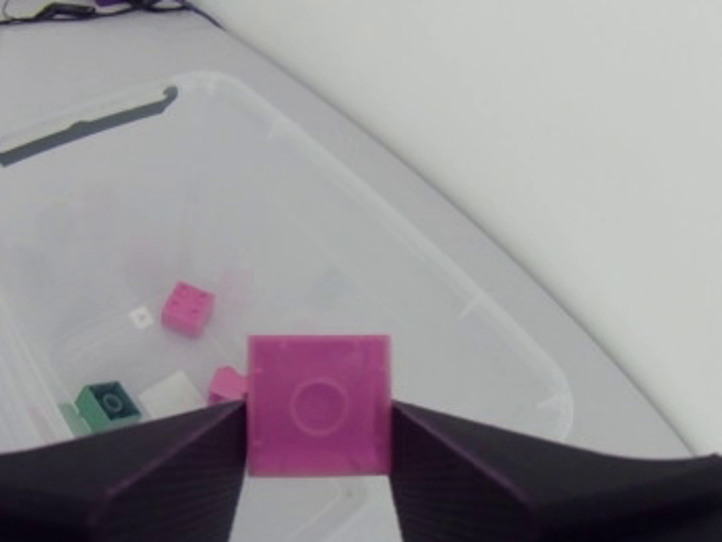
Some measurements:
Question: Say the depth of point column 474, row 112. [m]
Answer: 0.500 meters

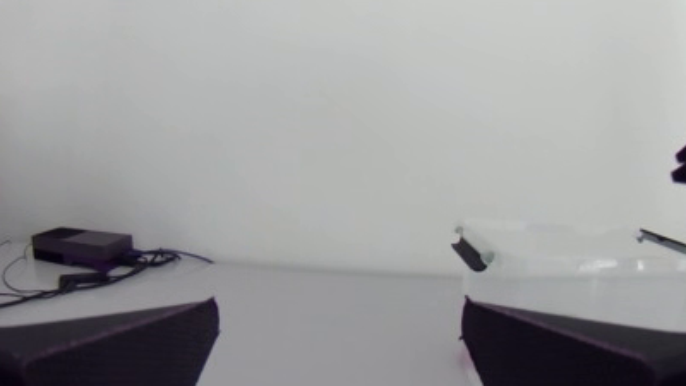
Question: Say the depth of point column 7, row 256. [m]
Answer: 0.675 meters

